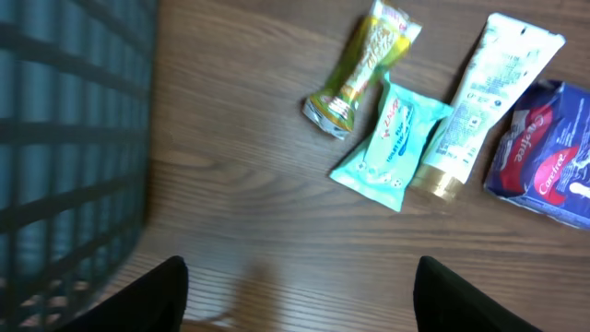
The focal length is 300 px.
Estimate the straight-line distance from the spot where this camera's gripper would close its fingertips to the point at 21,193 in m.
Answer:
0.129

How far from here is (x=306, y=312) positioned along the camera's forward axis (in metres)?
0.343

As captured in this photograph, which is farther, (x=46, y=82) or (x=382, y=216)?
(x=382, y=216)

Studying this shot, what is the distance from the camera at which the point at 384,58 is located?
10.53 inches

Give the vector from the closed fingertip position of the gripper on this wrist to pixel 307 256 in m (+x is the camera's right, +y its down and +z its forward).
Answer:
(0.013, 0.067, 0.242)

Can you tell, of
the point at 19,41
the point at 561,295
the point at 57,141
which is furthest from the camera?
the point at 561,295

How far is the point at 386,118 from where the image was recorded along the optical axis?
29.6 centimetres

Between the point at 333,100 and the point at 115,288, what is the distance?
304 mm

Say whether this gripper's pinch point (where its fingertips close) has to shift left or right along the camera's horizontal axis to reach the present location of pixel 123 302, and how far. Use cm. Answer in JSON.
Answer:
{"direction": "left", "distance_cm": 3.7}

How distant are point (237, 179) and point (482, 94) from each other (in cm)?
26.7

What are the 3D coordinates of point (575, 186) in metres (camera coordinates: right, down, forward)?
(0.272, 0.019, 0.288)

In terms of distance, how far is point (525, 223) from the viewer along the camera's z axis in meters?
0.354

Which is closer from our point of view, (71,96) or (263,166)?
(71,96)

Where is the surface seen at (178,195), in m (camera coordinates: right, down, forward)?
(-0.127, 0.031, 0.322)

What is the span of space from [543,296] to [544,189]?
0.169m

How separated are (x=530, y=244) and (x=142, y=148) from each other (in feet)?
1.475

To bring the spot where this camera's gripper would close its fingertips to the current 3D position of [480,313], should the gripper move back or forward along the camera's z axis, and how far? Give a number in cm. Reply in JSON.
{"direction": "back", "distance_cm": 3.2}

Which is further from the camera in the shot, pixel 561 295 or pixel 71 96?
pixel 561 295

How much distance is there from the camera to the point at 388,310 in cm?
35.0

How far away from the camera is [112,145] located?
0.706ft

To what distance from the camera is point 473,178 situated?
0.345 metres

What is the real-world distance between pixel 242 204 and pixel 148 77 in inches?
6.23

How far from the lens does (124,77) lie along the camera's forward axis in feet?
0.745

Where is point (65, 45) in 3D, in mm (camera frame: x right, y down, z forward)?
(-117, -62, 150)

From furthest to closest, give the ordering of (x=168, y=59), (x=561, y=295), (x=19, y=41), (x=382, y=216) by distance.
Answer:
1. (x=561, y=295)
2. (x=382, y=216)
3. (x=168, y=59)
4. (x=19, y=41)

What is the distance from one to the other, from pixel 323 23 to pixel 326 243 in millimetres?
239

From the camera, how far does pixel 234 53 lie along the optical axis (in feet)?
1.027
